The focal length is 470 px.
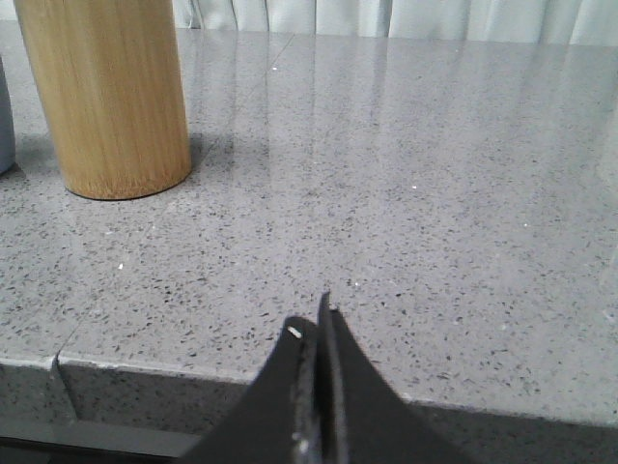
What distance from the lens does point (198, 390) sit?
182 millimetres

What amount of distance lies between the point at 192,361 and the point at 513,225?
0.626 feet

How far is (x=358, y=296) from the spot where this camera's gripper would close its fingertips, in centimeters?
10.4

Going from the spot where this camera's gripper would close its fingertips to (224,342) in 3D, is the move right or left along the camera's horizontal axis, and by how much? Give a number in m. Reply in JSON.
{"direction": "left", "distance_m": 0.036}

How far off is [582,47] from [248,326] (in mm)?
682

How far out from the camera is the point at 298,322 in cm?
11.0

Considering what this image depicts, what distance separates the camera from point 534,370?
0.184m

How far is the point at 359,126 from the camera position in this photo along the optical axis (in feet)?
1.316

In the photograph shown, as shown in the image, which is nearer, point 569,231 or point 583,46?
point 569,231

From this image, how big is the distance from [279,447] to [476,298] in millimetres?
175

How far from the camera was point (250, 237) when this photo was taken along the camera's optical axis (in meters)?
0.258

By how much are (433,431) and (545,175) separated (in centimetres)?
30.2

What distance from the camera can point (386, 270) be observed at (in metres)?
0.236

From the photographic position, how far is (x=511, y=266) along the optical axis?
0.788ft

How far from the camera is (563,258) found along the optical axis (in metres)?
0.247

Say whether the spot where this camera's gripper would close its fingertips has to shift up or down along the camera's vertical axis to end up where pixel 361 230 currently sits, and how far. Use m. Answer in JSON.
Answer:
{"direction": "up", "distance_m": 0.026}

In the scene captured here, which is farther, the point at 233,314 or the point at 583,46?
the point at 583,46

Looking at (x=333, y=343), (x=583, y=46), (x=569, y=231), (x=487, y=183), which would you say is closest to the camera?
(x=333, y=343)

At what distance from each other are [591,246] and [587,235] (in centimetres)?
1.0

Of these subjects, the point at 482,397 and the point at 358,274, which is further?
the point at 358,274

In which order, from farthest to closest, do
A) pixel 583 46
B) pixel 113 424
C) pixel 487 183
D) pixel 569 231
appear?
pixel 583 46, pixel 487 183, pixel 569 231, pixel 113 424

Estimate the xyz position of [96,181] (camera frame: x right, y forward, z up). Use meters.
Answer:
(-0.122, 0.279, 0.023)

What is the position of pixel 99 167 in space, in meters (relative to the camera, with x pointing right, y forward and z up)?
(-0.118, 0.273, 0.030)

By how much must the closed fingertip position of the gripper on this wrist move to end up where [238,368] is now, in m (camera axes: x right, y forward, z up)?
(-0.029, 0.066, -0.025)

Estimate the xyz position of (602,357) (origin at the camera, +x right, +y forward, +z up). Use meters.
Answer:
(0.118, 0.190, -0.054)

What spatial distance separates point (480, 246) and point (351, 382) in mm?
192

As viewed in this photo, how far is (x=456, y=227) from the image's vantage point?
0.269 m
